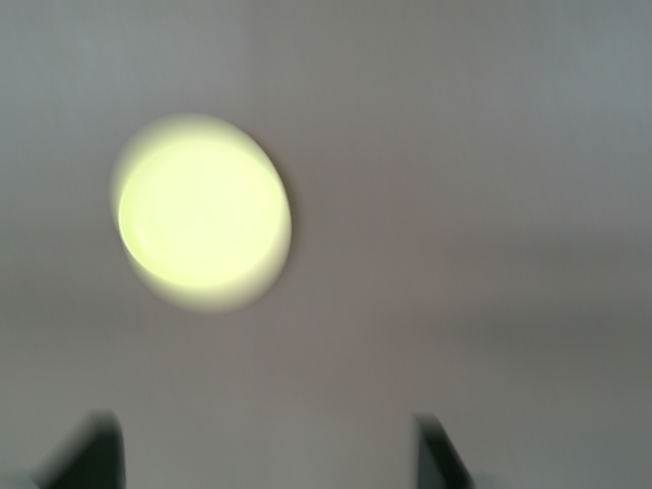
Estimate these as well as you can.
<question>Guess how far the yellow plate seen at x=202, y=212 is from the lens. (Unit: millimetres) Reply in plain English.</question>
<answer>The distance from the camera to the yellow plate seen at x=202, y=212 is 538 millimeters.</answer>
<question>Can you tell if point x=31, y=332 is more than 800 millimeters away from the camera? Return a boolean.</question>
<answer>false</answer>
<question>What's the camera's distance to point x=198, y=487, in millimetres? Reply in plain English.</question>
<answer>The camera's distance to point x=198, y=487 comes out to 619 millimeters.</answer>
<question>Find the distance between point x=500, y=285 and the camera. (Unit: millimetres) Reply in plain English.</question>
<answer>The picture puts point x=500, y=285 at a depth of 543 millimeters.</answer>
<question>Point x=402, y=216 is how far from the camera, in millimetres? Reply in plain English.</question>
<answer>The camera sees point x=402, y=216 at a depth of 531 millimeters.</answer>
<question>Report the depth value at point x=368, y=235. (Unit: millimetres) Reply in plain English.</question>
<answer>The camera's distance to point x=368, y=235 comes out to 537 millimeters.</answer>
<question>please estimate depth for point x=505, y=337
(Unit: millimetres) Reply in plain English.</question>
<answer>The picture puts point x=505, y=337 at a depth of 556 millimeters.</answer>
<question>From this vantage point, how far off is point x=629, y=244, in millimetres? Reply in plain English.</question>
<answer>The depth of point x=629, y=244 is 527 millimeters.</answer>
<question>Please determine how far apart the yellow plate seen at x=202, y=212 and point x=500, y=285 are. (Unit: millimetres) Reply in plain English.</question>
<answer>From the yellow plate seen at x=202, y=212 to point x=500, y=285 it is 331 millimeters.</answer>
